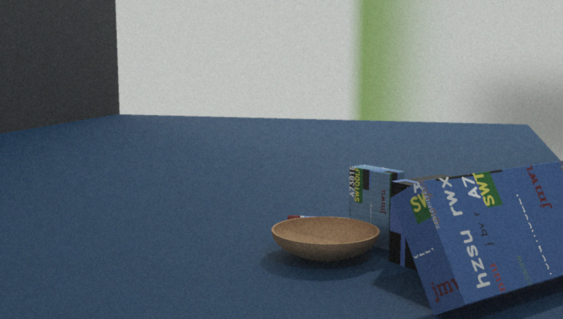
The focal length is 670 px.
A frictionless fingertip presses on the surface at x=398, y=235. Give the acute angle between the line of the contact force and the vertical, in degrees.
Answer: 90 deg.
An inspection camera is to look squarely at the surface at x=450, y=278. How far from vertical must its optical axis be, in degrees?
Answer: 90 deg.
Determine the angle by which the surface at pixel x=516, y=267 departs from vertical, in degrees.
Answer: 31 deg.
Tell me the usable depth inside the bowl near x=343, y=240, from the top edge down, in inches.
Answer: 0.8 inches.
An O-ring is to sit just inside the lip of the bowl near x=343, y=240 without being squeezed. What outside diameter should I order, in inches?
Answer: 3.4 inches.
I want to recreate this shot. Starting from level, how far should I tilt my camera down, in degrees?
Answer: 9 deg.
